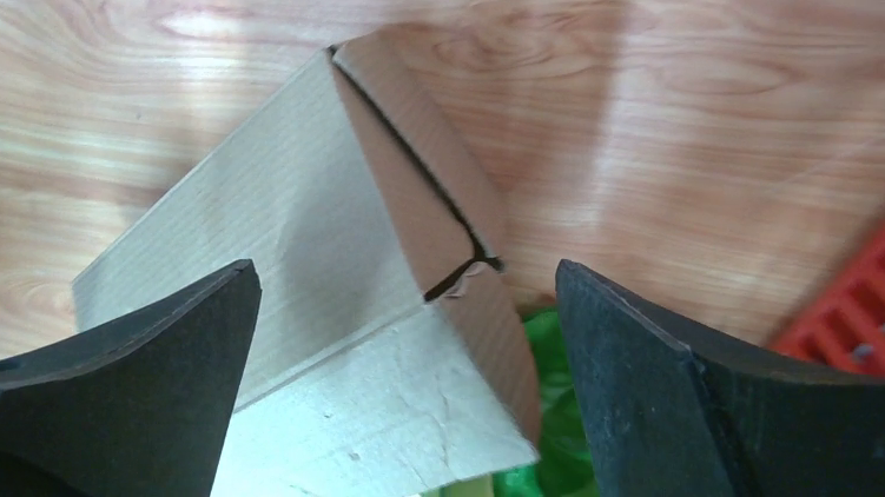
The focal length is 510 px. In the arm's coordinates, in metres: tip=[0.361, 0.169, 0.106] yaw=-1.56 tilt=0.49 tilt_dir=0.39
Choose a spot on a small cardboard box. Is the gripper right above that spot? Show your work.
Small cardboard box: pixel (343, 193)
Where the gripper would land: (385, 272)
Error right in the picture ~ -0.014 m
Error up in the picture ~ 0.022 m
Picture right, in the arm's axes = (cos(yaw), sin(yaw)) = (cos(-1.56), sin(-1.56)) = (0.011, -1.000)
Picture up, in the arm's axes = (-sin(yaw), cos(yaw)) = (1.000, 0.011)
Move = error right * picture right + error up * picture up = -0.014 * (0.011, -1.000) + 0.022 * (1.000, 0.011) = (0.022, 0.014) m
New position = tip + move = (0.361, 0.169) + (0.022, 0.014) = (0.383, 0.183) m
Length of the move = sqrt(0.022**2 + 0.014**2) = 0.026 m
Lined up (within 0.02 m)? 0.026 >= 0.02, so no
